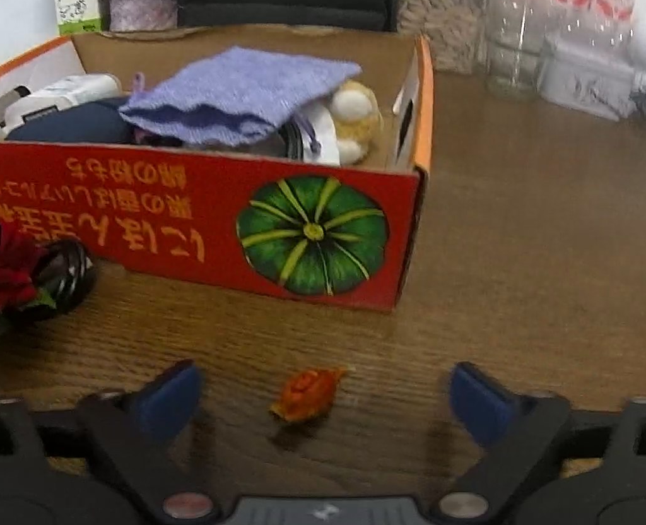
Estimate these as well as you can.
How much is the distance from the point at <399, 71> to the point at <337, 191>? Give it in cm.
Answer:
roughly 22.7 cm
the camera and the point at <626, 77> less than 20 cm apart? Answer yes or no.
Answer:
No.
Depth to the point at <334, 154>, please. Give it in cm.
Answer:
That's 25.1 cm.
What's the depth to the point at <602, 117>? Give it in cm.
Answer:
43.6 cm.
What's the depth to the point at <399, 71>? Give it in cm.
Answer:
34.6 cm, roughly.
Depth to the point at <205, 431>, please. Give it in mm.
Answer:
About 157 mm from the camera.
